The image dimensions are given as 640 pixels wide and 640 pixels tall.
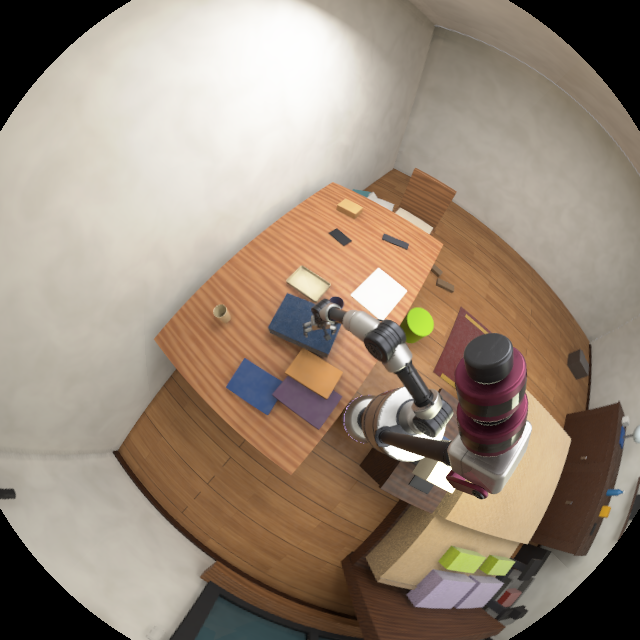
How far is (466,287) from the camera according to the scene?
2.441 m

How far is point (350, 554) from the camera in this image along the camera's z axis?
4.024ft

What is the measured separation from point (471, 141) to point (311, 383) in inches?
159.27

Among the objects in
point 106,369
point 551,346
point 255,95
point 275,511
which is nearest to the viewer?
point 255,95

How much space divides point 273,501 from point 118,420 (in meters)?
1.597

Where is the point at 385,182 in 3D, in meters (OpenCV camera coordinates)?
(1.112, -2.334, 3.193)

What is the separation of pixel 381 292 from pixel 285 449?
3.643ft

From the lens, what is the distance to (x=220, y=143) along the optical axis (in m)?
0.903

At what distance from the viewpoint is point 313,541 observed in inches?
51.33

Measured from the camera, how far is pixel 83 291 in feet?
2.256

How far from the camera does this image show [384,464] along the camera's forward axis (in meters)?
1.274

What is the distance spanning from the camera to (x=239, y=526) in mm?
1312

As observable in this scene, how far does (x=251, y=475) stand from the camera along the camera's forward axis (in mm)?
1541

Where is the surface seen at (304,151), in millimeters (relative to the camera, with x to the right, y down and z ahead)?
(-130, -1410, 1501)

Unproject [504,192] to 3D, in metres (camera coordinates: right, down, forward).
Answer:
(3.033, -2.096, 2.355)

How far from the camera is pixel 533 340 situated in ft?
7.285

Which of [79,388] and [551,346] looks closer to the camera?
[79,388]

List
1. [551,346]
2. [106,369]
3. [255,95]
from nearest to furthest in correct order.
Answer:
1. [255,95]
2. [106,369]
3. [551,346]

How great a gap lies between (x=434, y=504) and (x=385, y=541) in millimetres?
634

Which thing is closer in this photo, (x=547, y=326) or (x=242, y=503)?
(x=242, y=503)

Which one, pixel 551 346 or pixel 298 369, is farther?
pixel 551 346

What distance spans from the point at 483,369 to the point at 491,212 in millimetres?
4349

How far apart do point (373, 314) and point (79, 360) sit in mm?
1933
